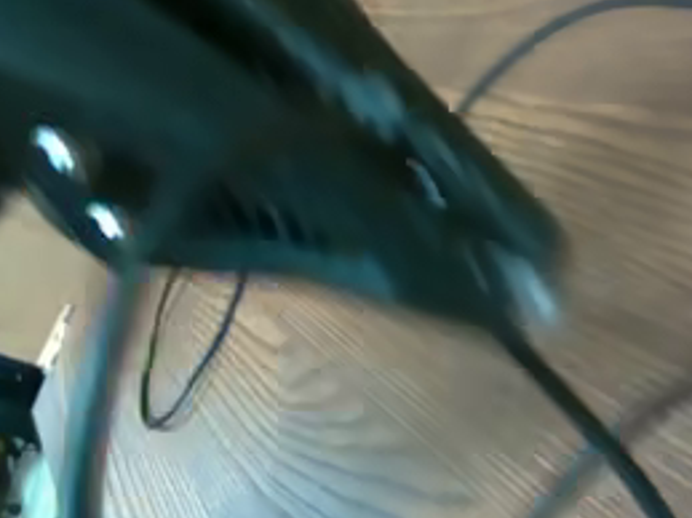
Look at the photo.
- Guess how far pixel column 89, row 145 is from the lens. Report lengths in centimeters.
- Pixel column 89, row 145 lies at roughly 12.3 centimeters from the camera.
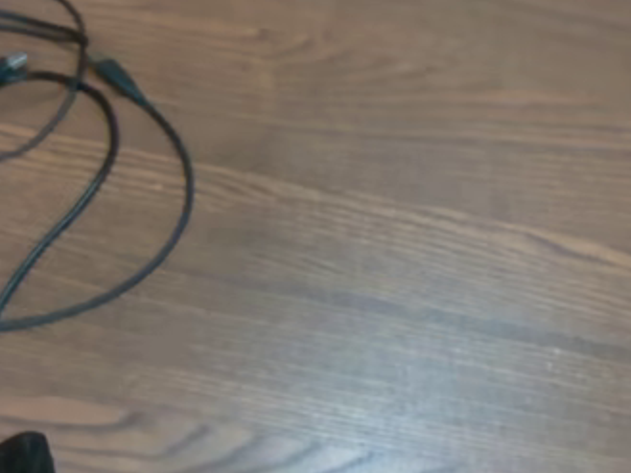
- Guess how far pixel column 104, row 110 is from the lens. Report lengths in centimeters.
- Pixel column 104, row 110 lies at roughly 42.6 centimeters from the camera.
